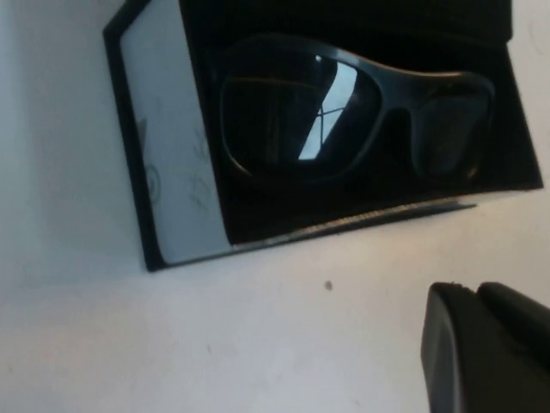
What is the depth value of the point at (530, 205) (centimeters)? 27.9 centimeters
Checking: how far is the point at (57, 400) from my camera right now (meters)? 0.119 meters
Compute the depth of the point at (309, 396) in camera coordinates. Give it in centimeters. 16.8 centimeters
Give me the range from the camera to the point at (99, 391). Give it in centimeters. 12.5 centimeters
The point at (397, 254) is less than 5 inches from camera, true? no
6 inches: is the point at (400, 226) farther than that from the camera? yes
